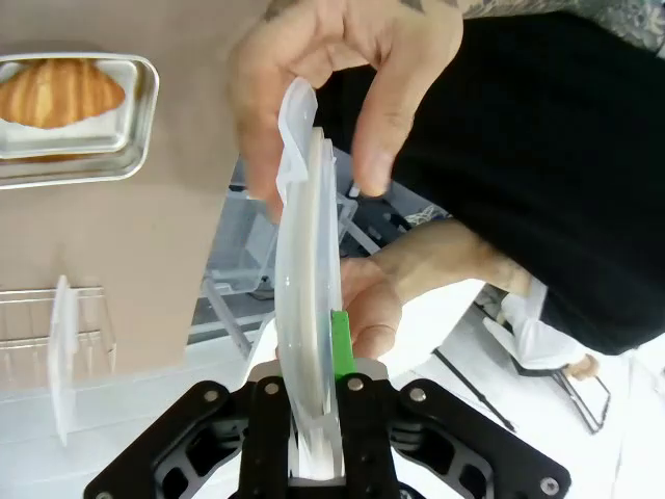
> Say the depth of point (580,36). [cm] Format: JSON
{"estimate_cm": 27.3}
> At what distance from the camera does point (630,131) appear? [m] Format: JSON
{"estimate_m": 0.268}
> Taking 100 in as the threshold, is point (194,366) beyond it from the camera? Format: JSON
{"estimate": false}
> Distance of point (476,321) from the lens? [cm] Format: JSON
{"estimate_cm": 312.6}
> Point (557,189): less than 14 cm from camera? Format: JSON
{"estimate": false}
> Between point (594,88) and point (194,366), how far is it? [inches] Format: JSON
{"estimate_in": 77.6}
